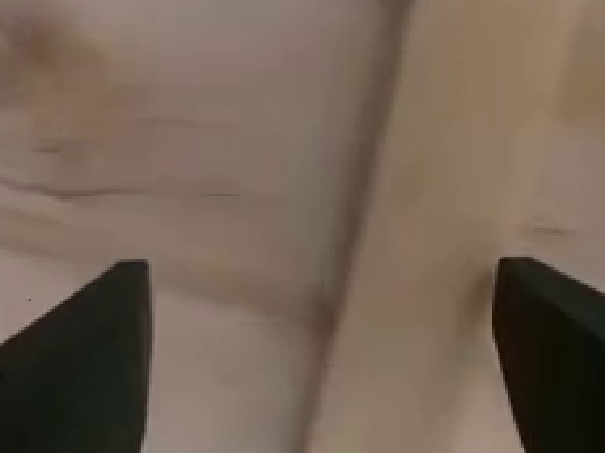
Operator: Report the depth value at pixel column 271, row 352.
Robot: 13.0 cm
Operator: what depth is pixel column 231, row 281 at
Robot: 12.6 cm
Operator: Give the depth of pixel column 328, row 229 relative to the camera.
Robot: 12.2 cm
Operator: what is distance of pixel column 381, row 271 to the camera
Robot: 12.0 cm
